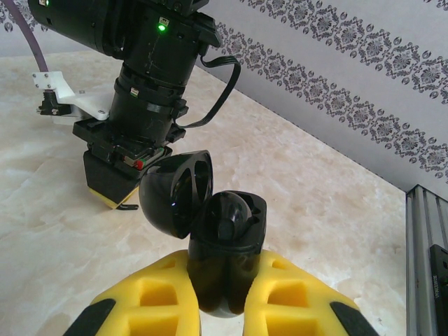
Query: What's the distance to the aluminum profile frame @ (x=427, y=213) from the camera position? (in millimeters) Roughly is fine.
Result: 543 millimeters.
